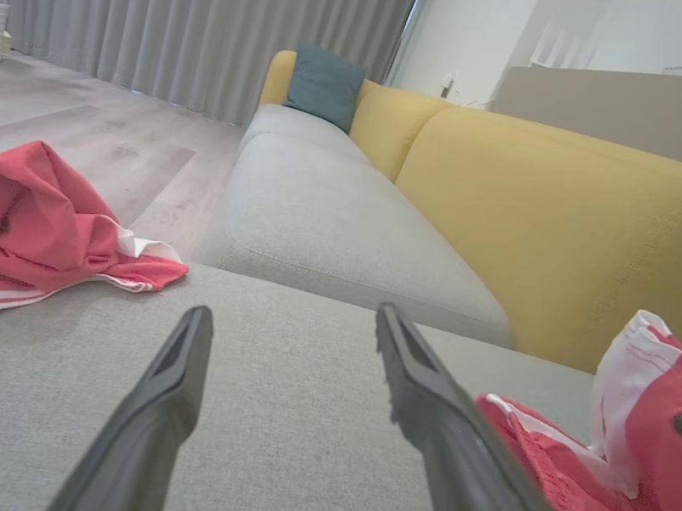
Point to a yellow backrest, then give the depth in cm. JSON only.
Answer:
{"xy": [555, 213], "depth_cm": 83.2}

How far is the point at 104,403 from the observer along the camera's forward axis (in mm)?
235

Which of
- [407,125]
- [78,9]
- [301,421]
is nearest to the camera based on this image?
[301,421]

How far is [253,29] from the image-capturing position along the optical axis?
10.875 feet

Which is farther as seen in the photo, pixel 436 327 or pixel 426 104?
pixel 426 104

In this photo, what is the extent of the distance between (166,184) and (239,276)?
1390mm

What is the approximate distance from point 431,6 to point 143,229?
8.861ft

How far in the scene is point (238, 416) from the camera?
0.265 meters

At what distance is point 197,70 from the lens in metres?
3.347

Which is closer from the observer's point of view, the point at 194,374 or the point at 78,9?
the point at 194,374

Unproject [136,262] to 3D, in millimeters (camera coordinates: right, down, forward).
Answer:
(-189, 6, 365)

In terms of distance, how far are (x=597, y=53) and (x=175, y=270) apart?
6.464 feet

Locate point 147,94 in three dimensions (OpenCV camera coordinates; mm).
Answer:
(-1599, -1338, 3339)

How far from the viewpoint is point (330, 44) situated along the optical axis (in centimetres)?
346.2

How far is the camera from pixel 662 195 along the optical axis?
2.224 ft

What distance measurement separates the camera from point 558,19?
1775mm

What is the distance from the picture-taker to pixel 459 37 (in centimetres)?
241.1

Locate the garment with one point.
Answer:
[598,467]

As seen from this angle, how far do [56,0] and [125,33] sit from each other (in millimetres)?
551
